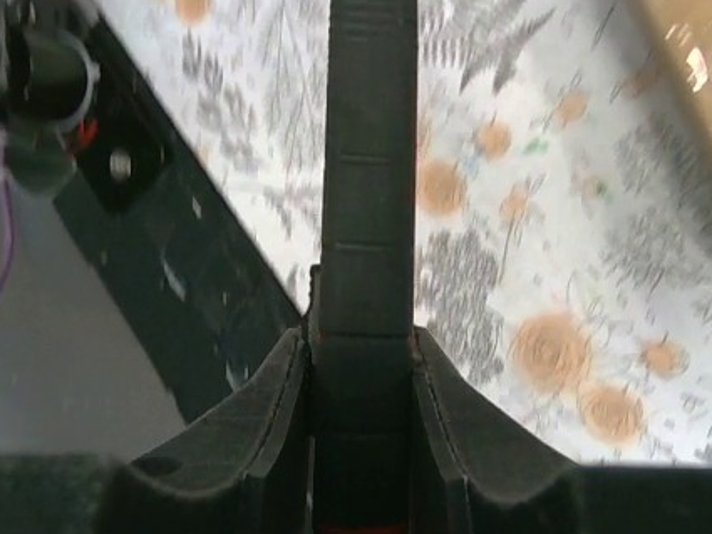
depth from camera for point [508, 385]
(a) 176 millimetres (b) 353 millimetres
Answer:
(b) 353 millimetres
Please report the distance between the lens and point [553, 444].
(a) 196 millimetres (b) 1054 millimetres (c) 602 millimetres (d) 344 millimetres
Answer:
(d) 344 millimetres
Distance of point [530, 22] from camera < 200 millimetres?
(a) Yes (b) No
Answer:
(b) No
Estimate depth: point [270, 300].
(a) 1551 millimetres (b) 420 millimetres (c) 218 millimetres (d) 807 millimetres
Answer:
(b) 420 millimetres
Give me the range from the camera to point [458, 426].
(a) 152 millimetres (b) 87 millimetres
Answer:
(b) 87 millimetres
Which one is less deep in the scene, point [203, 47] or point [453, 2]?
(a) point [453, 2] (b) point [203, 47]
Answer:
(a) point [453, 2]
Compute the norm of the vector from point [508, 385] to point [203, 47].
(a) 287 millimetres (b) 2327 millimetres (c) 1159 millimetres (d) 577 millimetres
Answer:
(a) 287 millimetres
